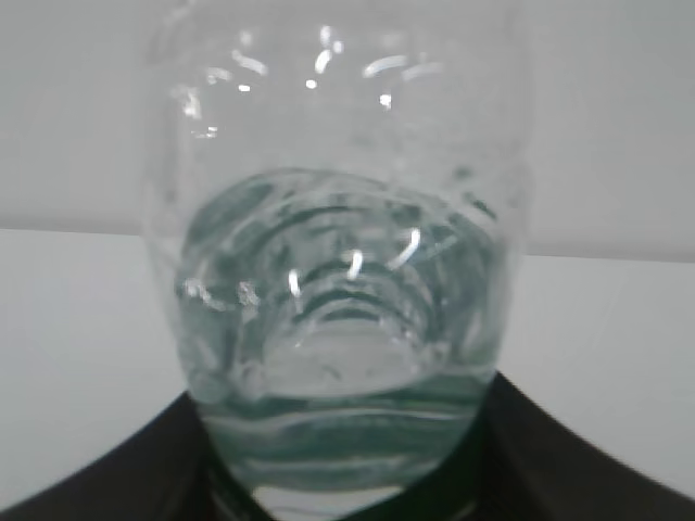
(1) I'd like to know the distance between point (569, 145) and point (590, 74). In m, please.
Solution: Approx. 0.049 metres
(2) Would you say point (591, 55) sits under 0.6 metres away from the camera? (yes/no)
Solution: Yes
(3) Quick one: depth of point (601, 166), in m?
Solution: Approx. 0.374 metres
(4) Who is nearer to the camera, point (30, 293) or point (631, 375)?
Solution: Point (631, 375)
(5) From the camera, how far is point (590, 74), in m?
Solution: Approx. 0.340 metres
